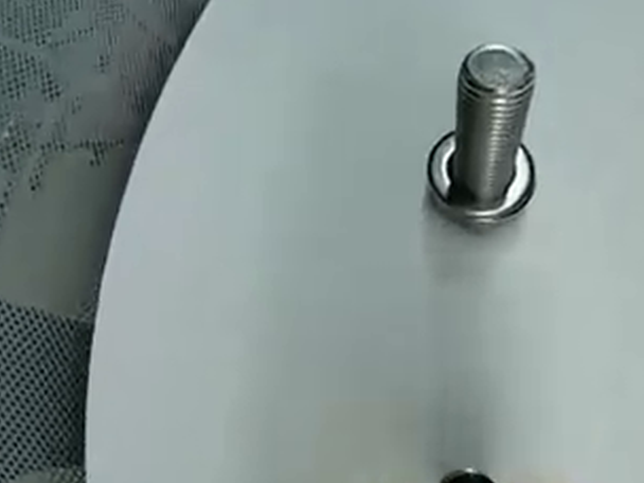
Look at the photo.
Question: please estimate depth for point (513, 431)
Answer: The depth is 12.2 cm.

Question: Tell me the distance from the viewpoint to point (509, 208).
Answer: Roughly 13.6 cm.

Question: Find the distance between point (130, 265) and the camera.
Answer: 18.6 cm from the camera.

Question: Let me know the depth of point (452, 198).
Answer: About 14.5 cm from the camera.

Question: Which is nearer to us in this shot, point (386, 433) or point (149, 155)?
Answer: That would be point (386, 433).

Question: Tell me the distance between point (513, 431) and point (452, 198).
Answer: Somewhere around 8.0 cm.

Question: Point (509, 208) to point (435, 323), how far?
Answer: It's about 4.5 cm.

